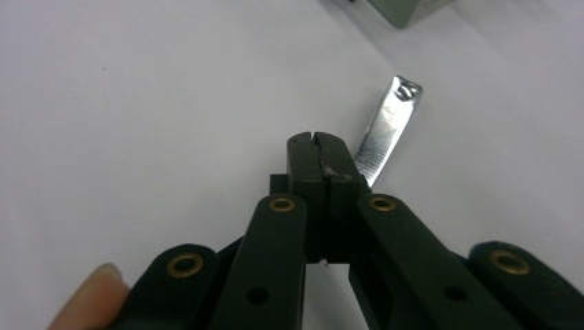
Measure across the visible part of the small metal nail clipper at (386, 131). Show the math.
Real size ≈ 1.2 cm
Edges: (370, 124), (399, 137)
Size in the image = √((399 − 370)² + (137 − 124)²) = 32 px
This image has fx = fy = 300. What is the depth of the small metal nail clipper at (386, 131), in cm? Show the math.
Distance from the camera = focal length × real size ÷ size in the image = 300 × 1.2 ÷ 32 = 11.2 cm
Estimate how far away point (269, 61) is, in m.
0.13
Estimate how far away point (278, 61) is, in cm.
13.1
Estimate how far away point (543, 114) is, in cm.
12.4
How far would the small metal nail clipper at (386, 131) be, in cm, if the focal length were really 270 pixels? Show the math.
Distance from the camera = focal length × real size ÷ size in the image = 270 × 1.2 ÷ 32 = 10.1 cm
